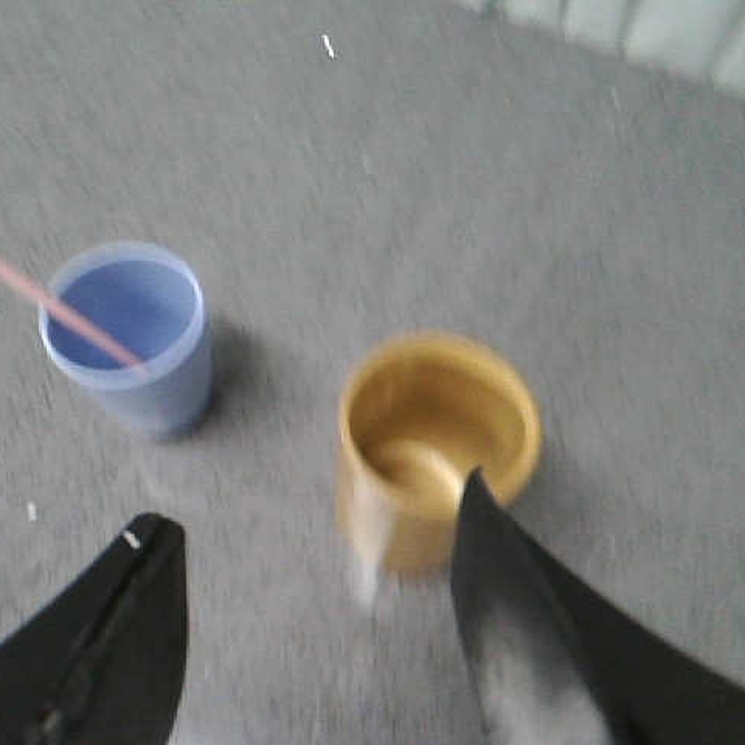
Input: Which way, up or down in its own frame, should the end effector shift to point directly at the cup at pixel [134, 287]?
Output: down
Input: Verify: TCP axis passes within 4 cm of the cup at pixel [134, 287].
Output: nope
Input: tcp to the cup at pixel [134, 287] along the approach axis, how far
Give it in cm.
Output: 29.4 cm
